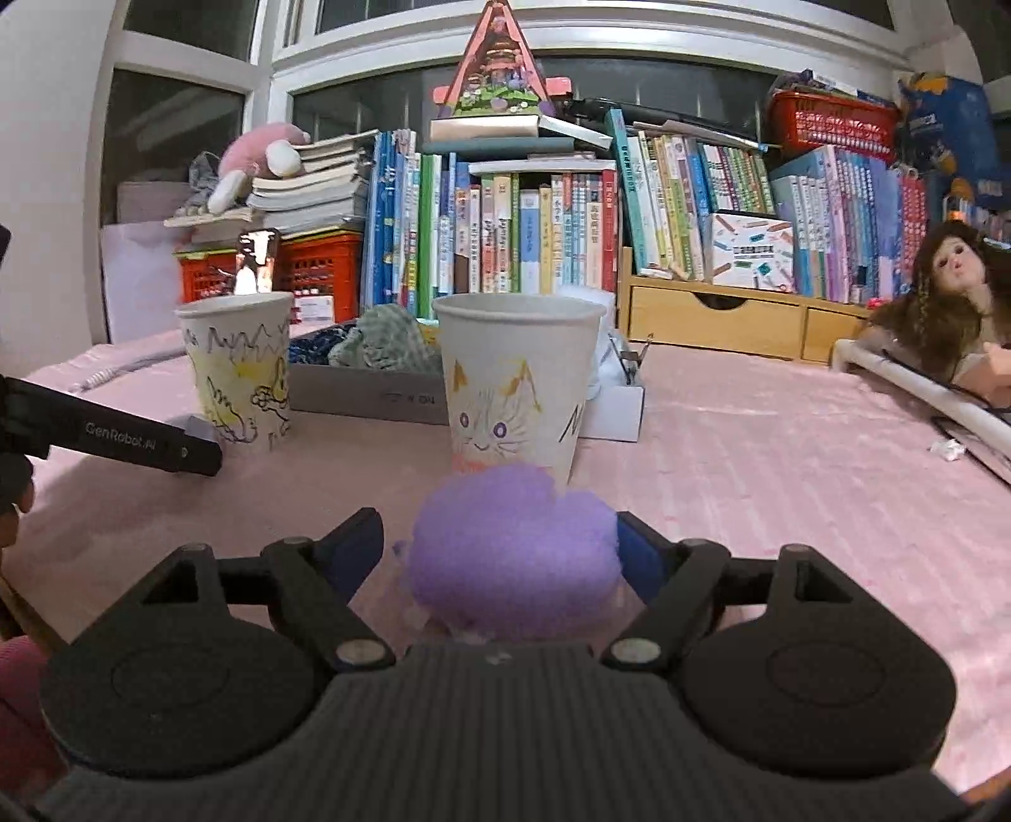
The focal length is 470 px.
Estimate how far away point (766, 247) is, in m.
0.51
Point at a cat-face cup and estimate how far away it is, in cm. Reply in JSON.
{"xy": [514, 386], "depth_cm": 18.0}
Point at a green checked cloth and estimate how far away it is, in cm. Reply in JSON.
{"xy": [386, 345], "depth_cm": 33.3}
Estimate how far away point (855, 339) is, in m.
0.49
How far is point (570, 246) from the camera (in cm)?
60.4
